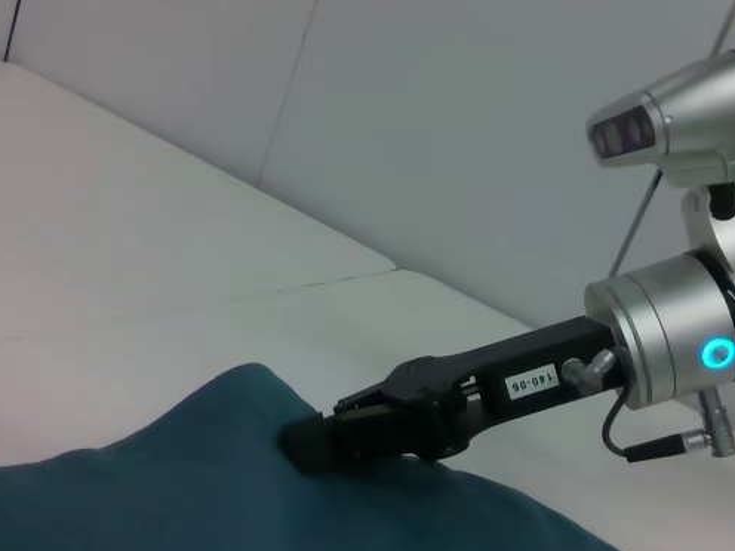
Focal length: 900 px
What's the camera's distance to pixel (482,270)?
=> 83.7 centimetres
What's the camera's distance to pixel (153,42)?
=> 97.7 centimetres
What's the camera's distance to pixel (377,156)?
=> 87.2 centimetres
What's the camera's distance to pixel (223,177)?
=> 92.2 centimetres
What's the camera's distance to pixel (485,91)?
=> 81.8 centimetres
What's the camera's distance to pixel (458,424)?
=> 39.9 centimetres
